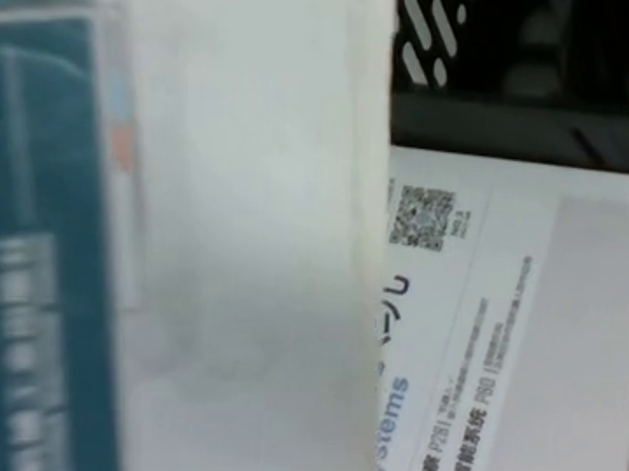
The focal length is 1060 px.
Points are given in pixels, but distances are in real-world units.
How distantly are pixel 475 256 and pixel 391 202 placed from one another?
0.040 meters

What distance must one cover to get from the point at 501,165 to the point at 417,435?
0.093 m

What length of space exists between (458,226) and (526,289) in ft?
0.111

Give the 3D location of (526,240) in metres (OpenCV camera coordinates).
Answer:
(0.068, 0.002, 0.345)

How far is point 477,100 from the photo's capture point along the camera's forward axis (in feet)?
1.042

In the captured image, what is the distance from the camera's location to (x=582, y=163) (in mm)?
336

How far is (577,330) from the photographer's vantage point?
327 mm

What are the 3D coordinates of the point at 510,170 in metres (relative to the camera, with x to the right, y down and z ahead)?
(0.065, -0.022, 0.354)

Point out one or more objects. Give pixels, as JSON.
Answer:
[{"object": "held book", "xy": [83, 205]}]

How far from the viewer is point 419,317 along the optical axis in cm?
35.6

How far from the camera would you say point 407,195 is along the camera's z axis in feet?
1.225

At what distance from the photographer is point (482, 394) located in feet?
1.102

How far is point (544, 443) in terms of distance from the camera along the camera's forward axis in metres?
0.321

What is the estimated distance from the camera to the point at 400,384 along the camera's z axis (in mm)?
352

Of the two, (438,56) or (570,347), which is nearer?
(570,347)

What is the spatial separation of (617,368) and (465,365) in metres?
0.048

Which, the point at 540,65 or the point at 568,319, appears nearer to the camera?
the point at 568,319
